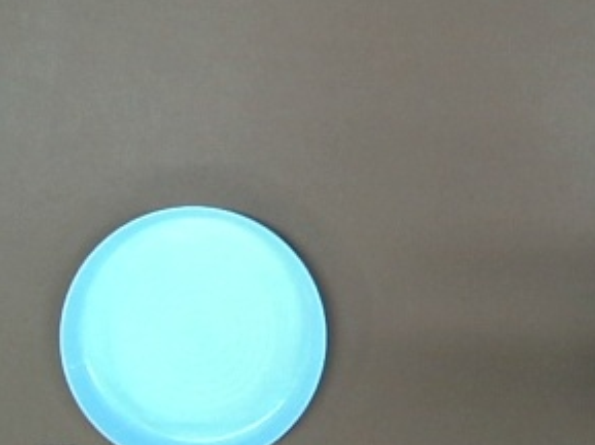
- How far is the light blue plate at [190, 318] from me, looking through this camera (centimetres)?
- 57.3 centimetres
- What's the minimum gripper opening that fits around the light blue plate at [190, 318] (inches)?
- 7.3 inches
